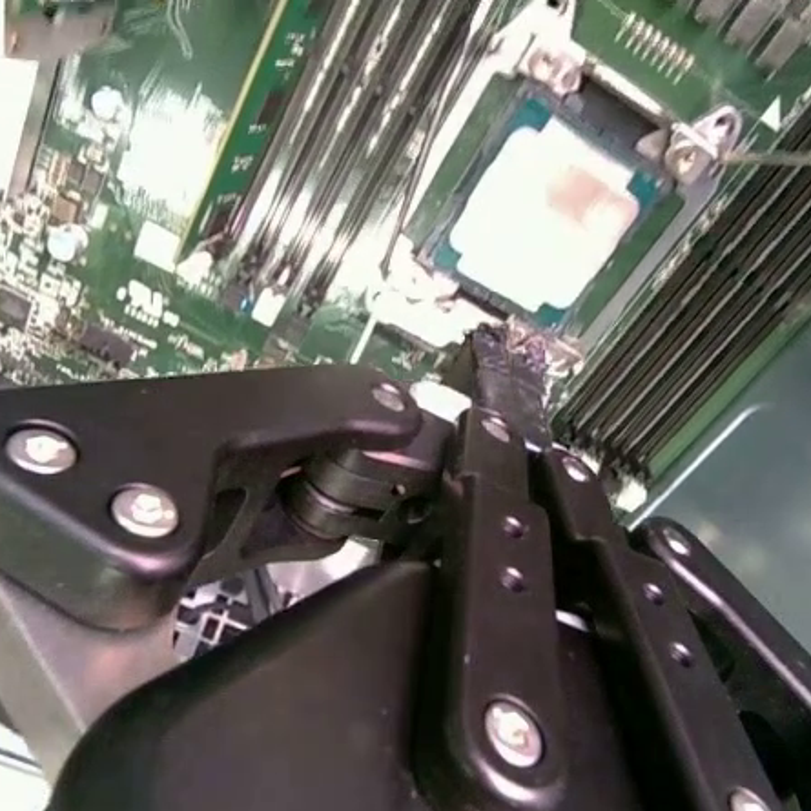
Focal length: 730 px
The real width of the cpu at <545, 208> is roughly 4.3 centimeters.
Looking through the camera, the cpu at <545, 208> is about 20.2 centimeters away.
